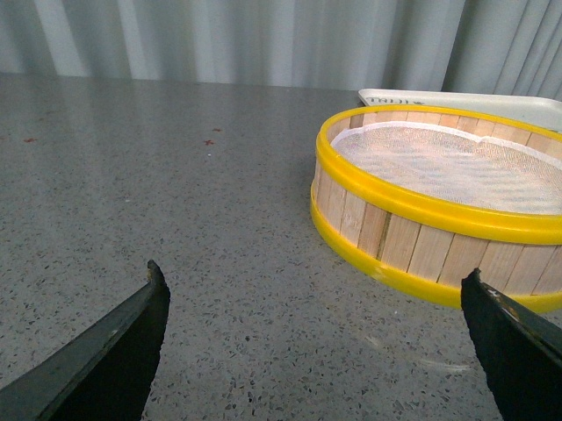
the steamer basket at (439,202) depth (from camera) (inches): 7.3
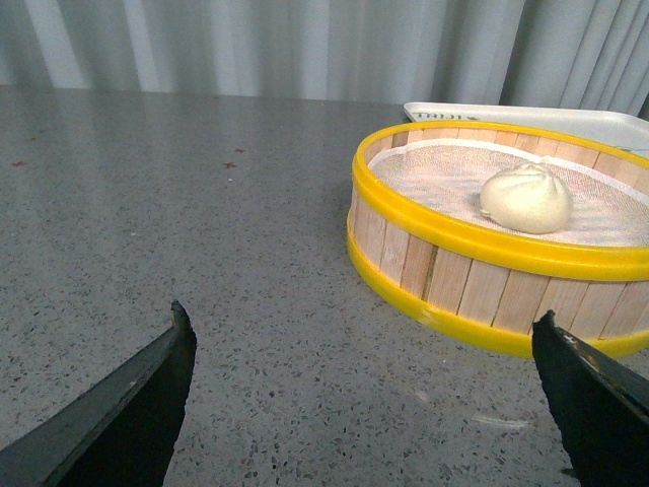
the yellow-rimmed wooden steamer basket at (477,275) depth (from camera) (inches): 7.8
